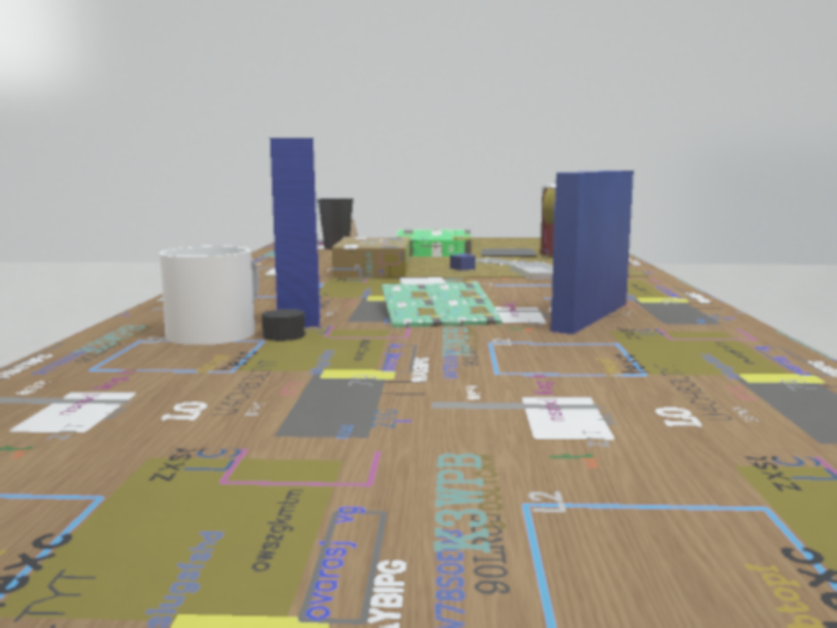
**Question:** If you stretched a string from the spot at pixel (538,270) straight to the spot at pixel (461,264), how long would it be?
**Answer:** roughly 12 cm

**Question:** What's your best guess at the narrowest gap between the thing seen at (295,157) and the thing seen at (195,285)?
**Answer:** roughly 2 cm

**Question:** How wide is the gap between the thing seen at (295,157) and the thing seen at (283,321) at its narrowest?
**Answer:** roughly 2 cm

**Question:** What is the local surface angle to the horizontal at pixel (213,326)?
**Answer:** roughly 90 degrees

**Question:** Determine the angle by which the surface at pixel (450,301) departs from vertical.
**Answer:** roughly 82 degrees

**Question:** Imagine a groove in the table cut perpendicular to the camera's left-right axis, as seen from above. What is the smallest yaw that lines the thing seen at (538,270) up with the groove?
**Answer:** roughly 11 degrees

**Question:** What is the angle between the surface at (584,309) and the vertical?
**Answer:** roughly 0 degrees

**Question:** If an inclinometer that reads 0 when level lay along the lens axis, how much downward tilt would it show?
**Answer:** roughly 12 degrees

